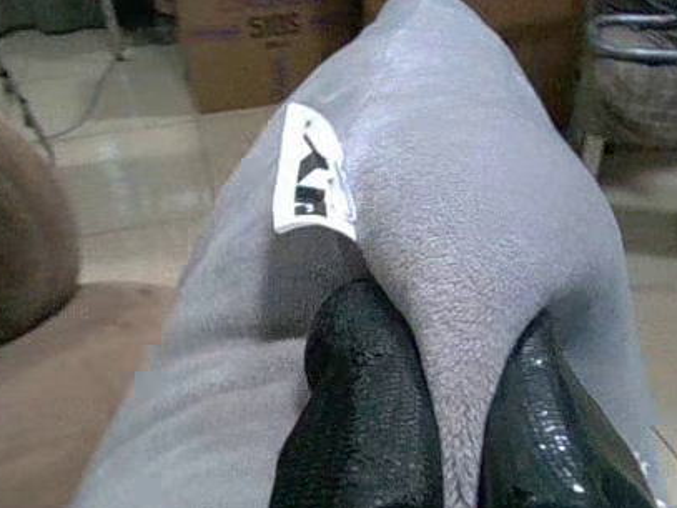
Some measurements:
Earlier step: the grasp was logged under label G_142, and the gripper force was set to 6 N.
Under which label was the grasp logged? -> G_142
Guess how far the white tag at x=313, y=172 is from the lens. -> Around 10.9cm.
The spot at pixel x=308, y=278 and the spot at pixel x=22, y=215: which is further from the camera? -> The spot at pixel x=22, y=215, it's more distant.
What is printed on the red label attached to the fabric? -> The label is white, with dark markings.
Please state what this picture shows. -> The picture shows two black gripper fingers pinching a piece of soft grey fabric above a tiled floor.
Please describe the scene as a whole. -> A large piece of grey fabric fills the centre of the view, with a fold of it held between two glossy black fingers. Behind it are a pale, shiny tiled floor and a brown cardboard box. A brown object is partly visible at the left edge, and metal tubing appears at the upper right.
